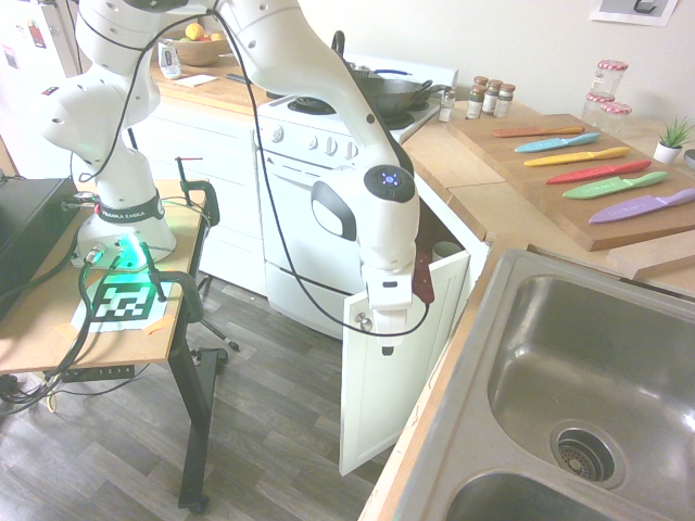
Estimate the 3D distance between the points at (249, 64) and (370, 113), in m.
0.190
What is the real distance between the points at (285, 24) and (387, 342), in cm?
46.4
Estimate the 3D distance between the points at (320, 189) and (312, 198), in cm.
2.3
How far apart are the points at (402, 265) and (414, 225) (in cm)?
7.0
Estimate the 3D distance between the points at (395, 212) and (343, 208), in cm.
8.2
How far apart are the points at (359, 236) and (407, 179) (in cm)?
10.8
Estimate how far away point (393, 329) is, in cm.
63.9
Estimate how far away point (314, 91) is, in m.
0.622
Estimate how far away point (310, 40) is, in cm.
57.1
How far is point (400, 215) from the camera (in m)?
0.556
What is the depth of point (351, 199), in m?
0.590
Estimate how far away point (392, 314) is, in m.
0.630
